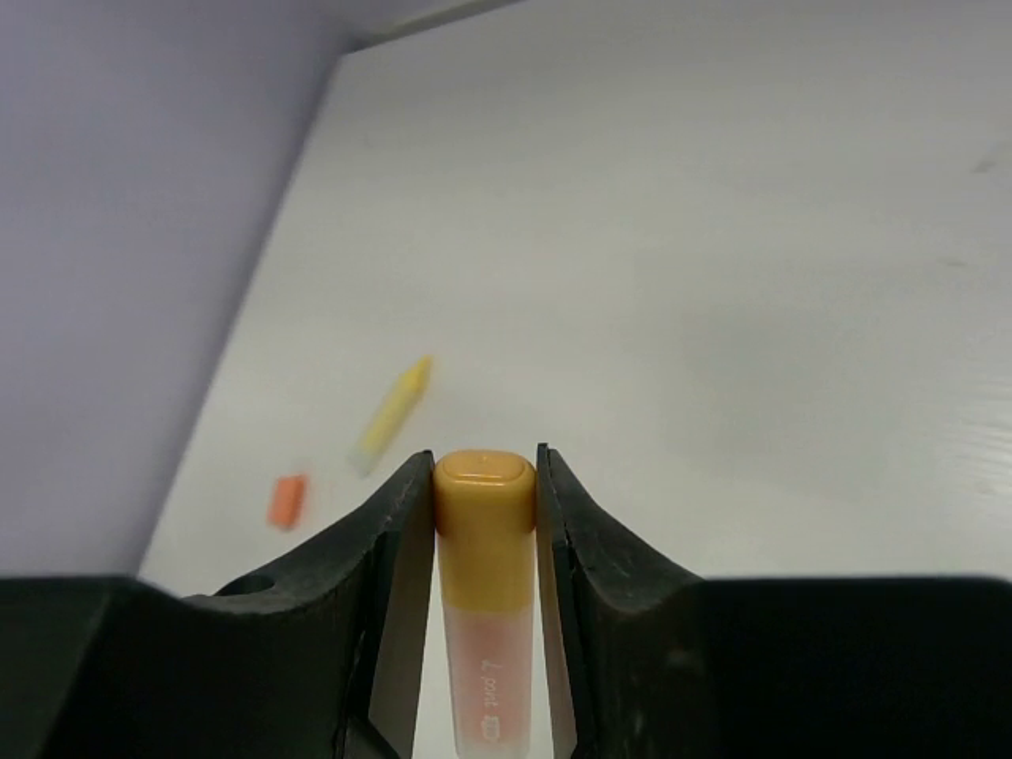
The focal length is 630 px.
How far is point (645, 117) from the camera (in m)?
0.42
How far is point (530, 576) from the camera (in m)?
0.15
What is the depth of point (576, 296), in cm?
40.9
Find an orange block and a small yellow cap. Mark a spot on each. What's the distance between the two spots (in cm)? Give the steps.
Orange block: pixel (290, 489), depth: about 52.4 cm
Small yellow cap: pixel (483, 486), depth: about 13.5 cm
Gap in the image plane: about 19.0 cm
Depth gap = 52.4 - 13.5 = 38.9 cm
Straight-line distance = sqrt(gap in the image plane^2 + depth gap^2) = sqrt(19.0^2 + 38.9^2) = 43.3 cm
